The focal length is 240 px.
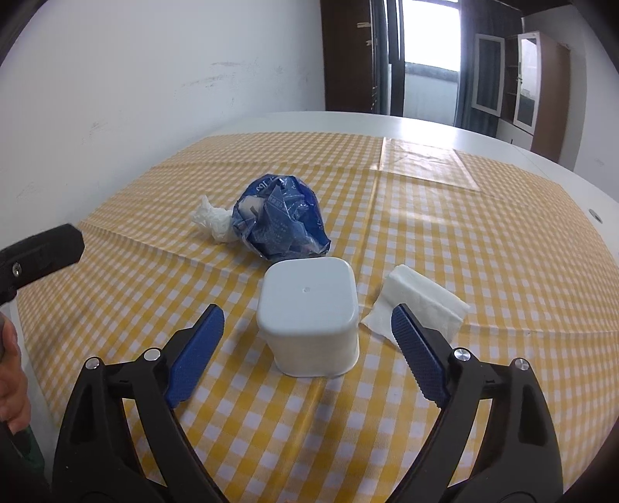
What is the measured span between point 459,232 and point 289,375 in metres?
0.254

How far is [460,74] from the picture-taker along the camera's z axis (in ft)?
6.898

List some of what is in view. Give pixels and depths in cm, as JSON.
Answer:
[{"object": "yellow checked cloth", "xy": [484, 232], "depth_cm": 25.5}, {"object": "folded white napkin", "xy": [420, 306], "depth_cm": 16.4}, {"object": "crumpled white tissue", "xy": [213, 219], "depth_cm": 26.2}, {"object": "crumpled blue wrapper", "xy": [281, 223], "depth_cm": 21.8}, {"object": "upturned white square cup", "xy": [310, 310], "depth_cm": 12.3}]

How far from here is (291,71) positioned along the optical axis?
4.403ft

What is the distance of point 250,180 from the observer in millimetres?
397

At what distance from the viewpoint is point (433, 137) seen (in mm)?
584

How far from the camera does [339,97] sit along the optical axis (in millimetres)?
2159

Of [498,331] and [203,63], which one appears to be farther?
[203,63]

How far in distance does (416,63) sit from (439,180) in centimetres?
344.7

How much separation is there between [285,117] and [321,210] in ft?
2.477

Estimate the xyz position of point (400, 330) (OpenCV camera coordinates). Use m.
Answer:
(0.044, 0.040, 0.105)

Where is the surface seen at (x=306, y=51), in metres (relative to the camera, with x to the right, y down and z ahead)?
(-0.026, -1.618, 1.467)

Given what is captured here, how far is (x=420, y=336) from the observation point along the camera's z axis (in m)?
0.085

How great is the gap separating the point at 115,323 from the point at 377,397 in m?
0.257

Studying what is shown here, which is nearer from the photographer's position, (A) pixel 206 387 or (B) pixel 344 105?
(A) pixel 206 387

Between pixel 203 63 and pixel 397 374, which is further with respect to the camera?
pixel 203 63

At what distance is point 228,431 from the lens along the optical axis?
11.9 cm

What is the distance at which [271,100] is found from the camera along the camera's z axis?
1.223m
